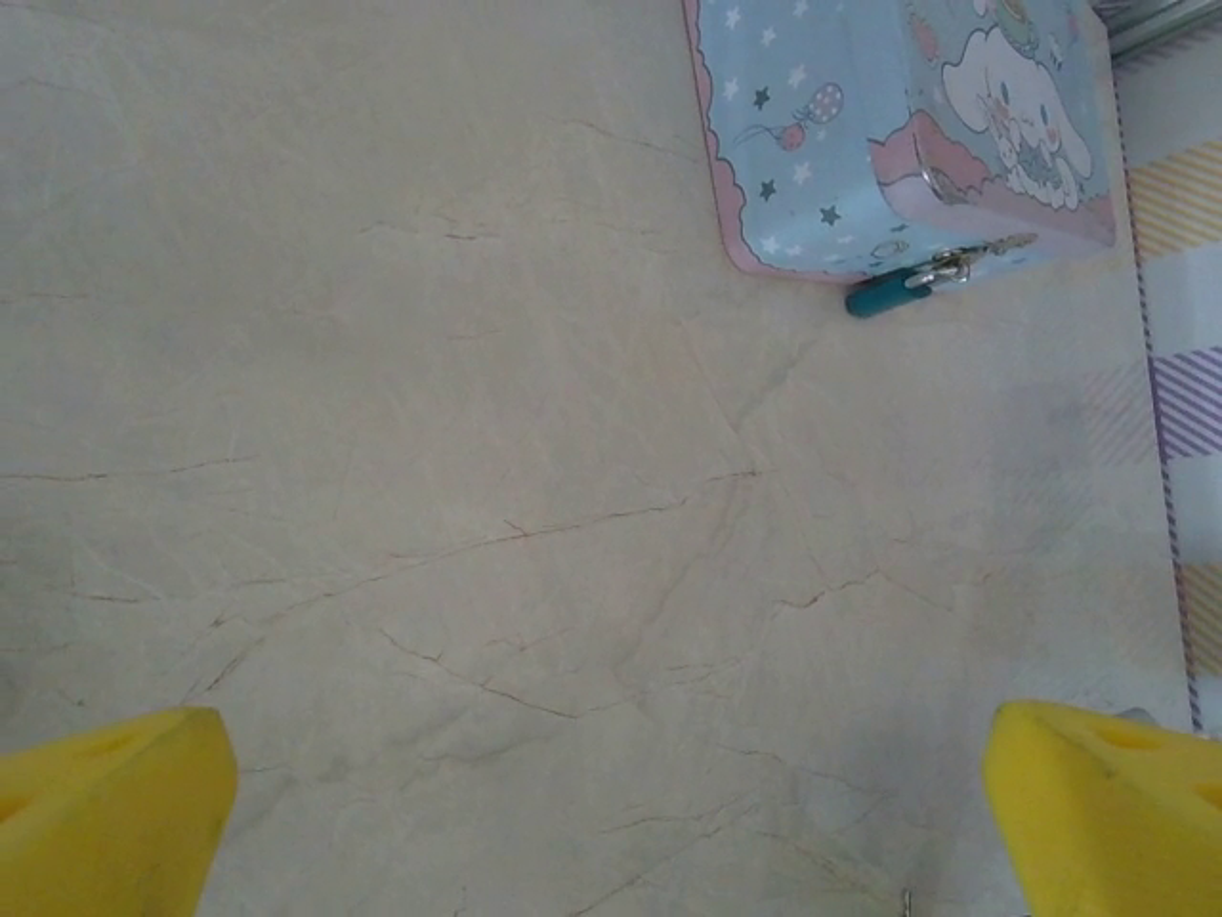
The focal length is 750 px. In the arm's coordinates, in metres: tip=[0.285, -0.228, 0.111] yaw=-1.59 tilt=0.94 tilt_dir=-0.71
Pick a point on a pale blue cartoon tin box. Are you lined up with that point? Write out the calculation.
Pale blue cartoon tin box: pixel (858, 136)
Going straight down, the gripper lands at: (324, 695)
Offset right in the image ≈ 0.121 m
Offset up in the image ≈ 0.154 m
Image right, in the arm's axes = (cos(yaw), sin(yaw)) = (cos(-1.59), sin(-1.59)) = (-0.019, -1.000)
Image up, in the arm's axes = (-sin(yaw), cos(yaw)) = (1.000, -0.019)
Move = offset right · image right + offset up · image up = 0.121 · (-0.019, -1.000) + 0.154 · (1.000, -0.019) = (0.152, -0.124) m
Goal = tip + move = (0.285, -0.228) + (0.152, -0.124) = (0.437, -0.352) m
Distance to move = √(0.152² + (-0.124)²) = 0.196 m
Lined up (within 0.02 m)? 0.196 ≥ 0.02, so no
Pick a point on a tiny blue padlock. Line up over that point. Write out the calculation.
Tiny blue padlock: pixel (900, 287)
Going straight down, the gripper lands at: (324, 695)
Offset right in the image ≈ 0.205 m
Offset up in the image ≈ 0.144 m
Image right, in the arm's axes = (cos(yaw), sin(yaw)) = (cos(-1.59), sin(-1.59)) = (-0.019, -1.000)
Image up, in the arm's axes = (-sin(yaw), cos(yaw)) = (1.000, -0.019)
Move = offset right · image right + offset up · image up = 0.205 · (-0.019, -1.000) + 0.144 · (1.000, -0.019) = (0.140, -0.208) m
Goal = tip + move = (0.285, -0.228) + (0.140, -0.208) = (0.425, -0.436) m
Distance to move = √(0.140² + (-0.208)²) = 0.251 m
Lined up already (within 0.02 m)? 0.251 ≥ 0.02, so no
